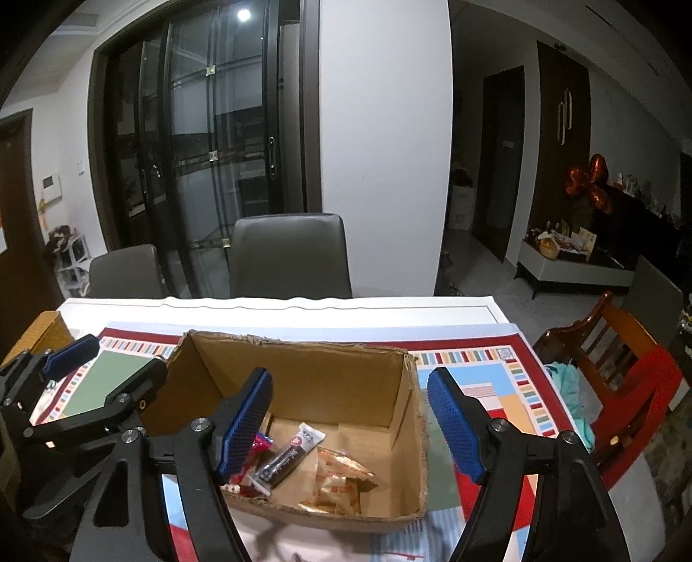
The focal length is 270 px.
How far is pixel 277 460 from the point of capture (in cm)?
25.4

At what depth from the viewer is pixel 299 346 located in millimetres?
241

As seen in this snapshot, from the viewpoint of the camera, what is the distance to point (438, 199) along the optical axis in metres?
1.16

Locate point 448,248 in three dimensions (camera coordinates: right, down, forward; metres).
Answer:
(1.059, -0.530, 2.720)

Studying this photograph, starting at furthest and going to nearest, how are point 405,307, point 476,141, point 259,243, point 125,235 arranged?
point 476,141 → point 125,235 → point 259,243 → point 405,307

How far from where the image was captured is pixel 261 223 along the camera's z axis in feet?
2.60

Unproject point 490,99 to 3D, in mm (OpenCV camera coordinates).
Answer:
(1617, -2295, 2122)

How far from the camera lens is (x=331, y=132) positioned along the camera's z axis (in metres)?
1.00

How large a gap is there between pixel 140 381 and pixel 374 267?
4.253 feet

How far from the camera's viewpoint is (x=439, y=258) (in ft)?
4.37

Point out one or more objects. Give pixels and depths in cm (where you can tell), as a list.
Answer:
- low white cabinet (571, 268): 167.7 cm
- wooden chair (606, 355)

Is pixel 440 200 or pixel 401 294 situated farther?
pixel 401 294

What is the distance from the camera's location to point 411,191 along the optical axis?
3.763ft

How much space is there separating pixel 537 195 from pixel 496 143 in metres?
1.03

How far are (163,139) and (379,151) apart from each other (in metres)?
1.20

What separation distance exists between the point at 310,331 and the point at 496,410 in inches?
13.73

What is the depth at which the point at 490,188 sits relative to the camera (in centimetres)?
264.9

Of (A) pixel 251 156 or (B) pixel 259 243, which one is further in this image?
(A) pixel 251 156
